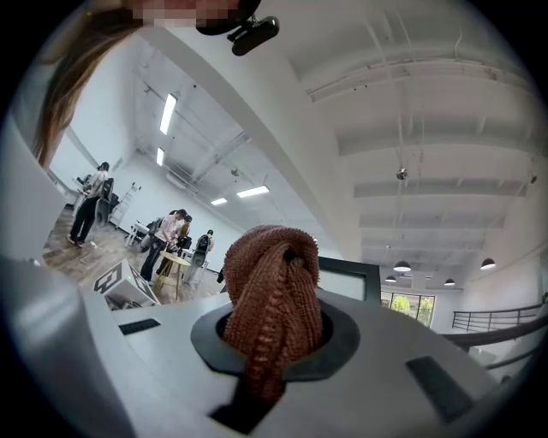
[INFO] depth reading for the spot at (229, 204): 6.66 metres.
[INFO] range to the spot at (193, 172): 4.87 metres.
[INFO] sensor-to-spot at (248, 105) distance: 0.84 metres.
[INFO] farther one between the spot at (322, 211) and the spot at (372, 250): The spot at (372, 250).
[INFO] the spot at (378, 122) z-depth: 1.54 metres.
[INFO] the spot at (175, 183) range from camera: 4.97 metres.
